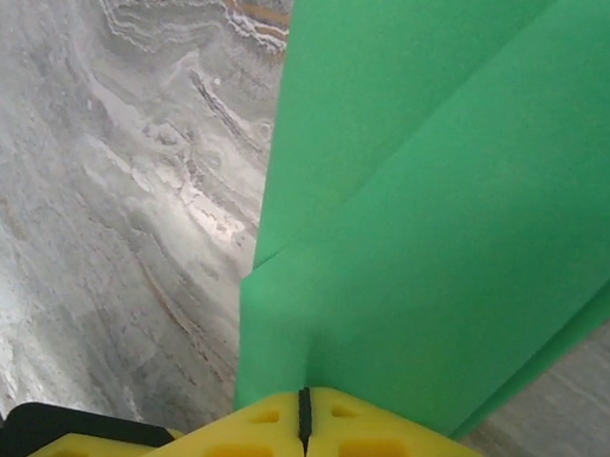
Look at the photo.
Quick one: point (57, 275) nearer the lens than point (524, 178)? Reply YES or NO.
NO.
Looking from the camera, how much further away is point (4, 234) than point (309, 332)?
10.1 centimetres.
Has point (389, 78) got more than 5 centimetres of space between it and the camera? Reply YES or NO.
YES.
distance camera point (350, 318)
8.0 centimetres.
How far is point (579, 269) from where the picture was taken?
6.1 centimetres.
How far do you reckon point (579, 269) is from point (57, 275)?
16.2 centimetres.
